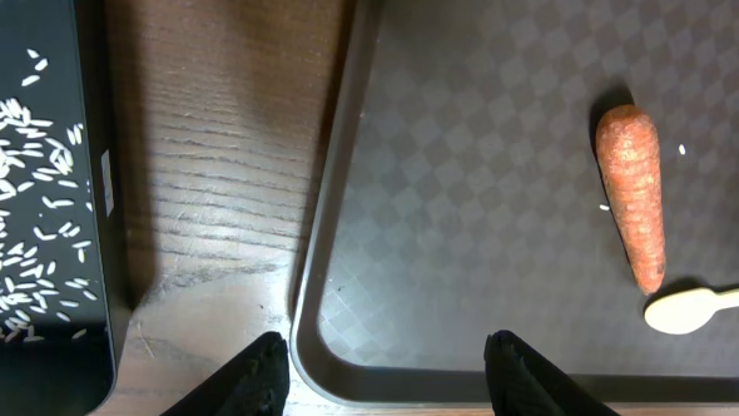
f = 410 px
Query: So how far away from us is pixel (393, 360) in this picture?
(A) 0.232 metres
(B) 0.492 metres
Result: A
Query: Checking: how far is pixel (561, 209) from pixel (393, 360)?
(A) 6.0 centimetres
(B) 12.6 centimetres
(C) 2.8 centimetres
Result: B
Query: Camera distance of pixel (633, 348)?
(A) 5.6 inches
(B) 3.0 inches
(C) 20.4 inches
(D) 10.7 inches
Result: D
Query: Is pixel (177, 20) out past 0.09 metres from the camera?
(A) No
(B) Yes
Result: B
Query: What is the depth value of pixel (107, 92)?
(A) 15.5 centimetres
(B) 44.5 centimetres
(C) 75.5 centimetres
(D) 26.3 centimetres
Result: A
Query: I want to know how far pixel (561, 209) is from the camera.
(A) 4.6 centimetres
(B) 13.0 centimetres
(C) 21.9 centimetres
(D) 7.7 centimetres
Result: C
